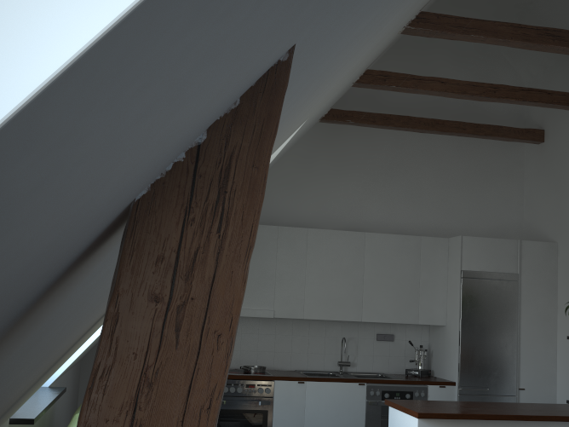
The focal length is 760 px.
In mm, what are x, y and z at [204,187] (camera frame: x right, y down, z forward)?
(-94, -31, 889)

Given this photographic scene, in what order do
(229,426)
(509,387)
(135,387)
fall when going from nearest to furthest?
(135,387) → (229,426) → (509,387)

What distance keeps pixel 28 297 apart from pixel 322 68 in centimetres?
106

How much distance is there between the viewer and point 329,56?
1.59m

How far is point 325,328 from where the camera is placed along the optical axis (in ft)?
26.1

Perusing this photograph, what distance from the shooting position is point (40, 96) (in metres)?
0.33

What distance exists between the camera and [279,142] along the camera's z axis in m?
3.49

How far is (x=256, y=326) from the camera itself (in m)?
7.83

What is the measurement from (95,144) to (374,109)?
7993 mm

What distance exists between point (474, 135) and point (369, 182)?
1.23m

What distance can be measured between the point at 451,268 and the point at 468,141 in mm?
1638

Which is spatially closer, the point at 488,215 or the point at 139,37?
the point at 139,37

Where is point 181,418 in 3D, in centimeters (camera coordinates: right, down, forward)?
(-12, 23, 85)

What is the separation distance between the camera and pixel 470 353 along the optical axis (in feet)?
24.2

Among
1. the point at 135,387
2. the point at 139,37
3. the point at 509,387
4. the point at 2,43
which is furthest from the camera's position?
the point at 509,387

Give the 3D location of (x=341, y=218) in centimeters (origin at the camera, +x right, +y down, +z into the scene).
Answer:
(62, 6, 812)

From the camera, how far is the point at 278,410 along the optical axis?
7.03 metres

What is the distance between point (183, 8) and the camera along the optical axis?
0.41 metres

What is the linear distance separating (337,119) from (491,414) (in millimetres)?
3732

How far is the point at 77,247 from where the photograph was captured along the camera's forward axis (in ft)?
2.68

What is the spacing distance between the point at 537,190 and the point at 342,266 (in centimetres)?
242

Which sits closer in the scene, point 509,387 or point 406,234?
point 509,387

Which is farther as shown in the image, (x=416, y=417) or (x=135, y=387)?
(x=416, y=417)
